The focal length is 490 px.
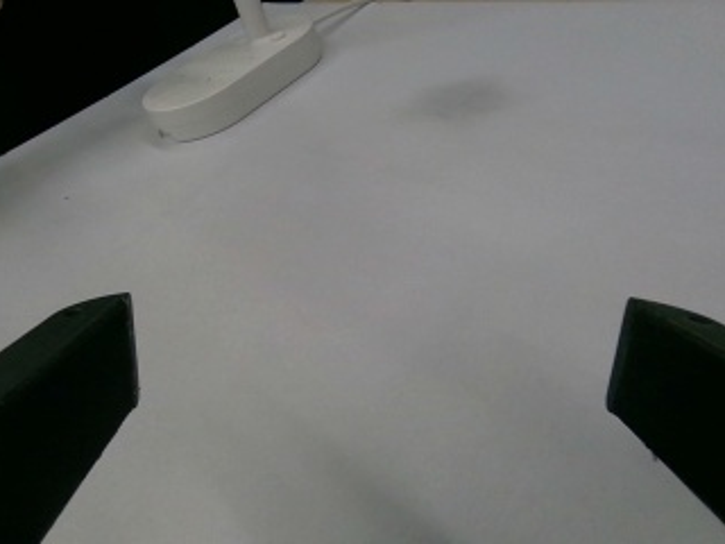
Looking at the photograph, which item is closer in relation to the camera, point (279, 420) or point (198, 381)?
point (279, 420)

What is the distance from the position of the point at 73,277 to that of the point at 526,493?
0.928 ft

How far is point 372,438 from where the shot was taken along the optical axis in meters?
0.178

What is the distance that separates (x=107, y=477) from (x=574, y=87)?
12.49 inches

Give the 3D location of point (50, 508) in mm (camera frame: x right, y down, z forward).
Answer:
(-45, 34, 67)

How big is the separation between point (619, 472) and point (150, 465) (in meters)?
0.167

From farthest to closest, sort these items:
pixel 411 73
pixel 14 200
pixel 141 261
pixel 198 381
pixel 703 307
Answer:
pixel 14 200 → pixel 411 73 → pixel 141 261 → pixel 198 381 → pixel 703 307

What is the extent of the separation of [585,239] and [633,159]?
0.058 metres

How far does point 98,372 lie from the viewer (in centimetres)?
7.9

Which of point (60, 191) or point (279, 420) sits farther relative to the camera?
point (60, 191)

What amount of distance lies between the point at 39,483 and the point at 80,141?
49.6 cm

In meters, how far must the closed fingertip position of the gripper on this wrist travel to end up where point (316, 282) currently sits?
0.131

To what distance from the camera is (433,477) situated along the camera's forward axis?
0.164 m

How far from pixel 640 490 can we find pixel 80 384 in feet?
0.496

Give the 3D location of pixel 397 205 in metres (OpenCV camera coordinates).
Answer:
(0.018, -0.036, 0.267)

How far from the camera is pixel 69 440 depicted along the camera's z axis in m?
0.071

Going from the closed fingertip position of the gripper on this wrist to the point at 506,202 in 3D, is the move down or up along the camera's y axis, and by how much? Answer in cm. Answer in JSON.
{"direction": "up", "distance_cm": 4.0}

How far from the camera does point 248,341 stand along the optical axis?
8.90 inches

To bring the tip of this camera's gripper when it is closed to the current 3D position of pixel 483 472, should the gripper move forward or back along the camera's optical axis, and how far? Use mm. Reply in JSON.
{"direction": "forward", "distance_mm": 49}

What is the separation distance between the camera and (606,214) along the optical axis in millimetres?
224

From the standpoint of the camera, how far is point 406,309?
0.709 ft

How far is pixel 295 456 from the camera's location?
18.1cm

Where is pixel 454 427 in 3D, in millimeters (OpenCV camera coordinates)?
(31, 54, 174)

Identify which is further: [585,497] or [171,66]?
[171,66]

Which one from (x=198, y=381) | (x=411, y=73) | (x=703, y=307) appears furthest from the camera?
(x=411, y=73)

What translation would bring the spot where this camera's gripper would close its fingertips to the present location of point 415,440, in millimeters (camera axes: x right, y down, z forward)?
(19, 53, 61)

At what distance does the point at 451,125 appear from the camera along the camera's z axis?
306mm
